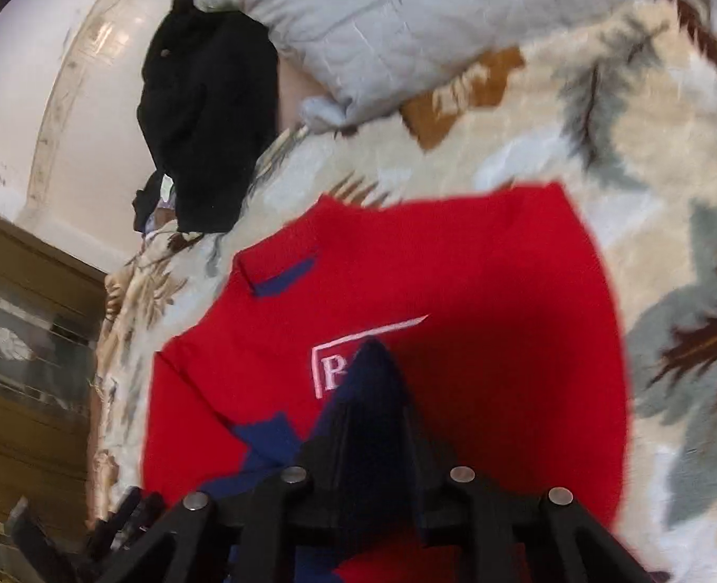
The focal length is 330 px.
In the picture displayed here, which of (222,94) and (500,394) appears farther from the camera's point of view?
(222,94)

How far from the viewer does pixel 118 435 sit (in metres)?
0.400

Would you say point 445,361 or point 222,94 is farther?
point 222,94

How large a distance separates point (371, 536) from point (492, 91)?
11.53 inches

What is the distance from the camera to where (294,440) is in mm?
164

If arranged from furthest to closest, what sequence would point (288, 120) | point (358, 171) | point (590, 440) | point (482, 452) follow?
point (288, 120) → point (358, 171) → point (482, 452) → point (590, 440)

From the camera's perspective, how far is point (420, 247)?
0.175m

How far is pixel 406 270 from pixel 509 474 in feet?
0.375

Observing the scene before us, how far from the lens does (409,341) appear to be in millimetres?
155

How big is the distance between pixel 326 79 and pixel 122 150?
0.842m

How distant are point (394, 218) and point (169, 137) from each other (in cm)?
41.8

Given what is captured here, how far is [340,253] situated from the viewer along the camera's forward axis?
211 millimetres

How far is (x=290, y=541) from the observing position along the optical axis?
56mm

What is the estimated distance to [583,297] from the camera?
0.110 metres

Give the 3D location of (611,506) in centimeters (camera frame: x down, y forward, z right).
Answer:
(7.5, 7.0, 9.2)

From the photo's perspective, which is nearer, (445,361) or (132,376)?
(445,361)

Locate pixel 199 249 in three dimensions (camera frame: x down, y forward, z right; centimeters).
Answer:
(-6.5, 42.3, -22.7)

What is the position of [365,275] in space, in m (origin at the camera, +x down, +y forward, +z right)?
(-0.009, 0.191, 0.004)

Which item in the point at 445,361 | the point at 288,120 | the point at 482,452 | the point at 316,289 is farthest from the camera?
the point at 288,120

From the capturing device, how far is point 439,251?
166 mm

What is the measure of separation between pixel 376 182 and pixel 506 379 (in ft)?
0.579

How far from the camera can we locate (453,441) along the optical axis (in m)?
0.119

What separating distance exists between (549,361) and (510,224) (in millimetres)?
70
